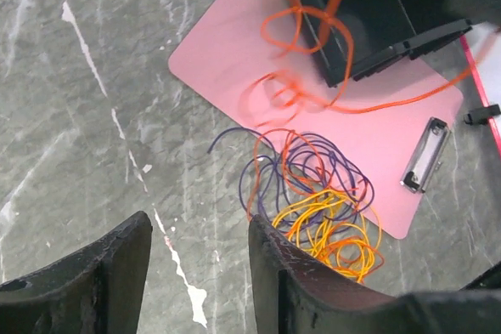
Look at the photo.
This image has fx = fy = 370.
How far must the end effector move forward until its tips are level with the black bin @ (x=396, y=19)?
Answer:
35 centimetres.
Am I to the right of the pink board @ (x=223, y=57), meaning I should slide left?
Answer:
No.
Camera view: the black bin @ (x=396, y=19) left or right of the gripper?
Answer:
Right.
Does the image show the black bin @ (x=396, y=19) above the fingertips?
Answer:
Yes.
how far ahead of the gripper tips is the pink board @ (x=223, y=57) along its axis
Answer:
25 centimetres.
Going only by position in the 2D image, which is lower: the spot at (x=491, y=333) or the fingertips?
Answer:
The spot at (x=491, y=333).
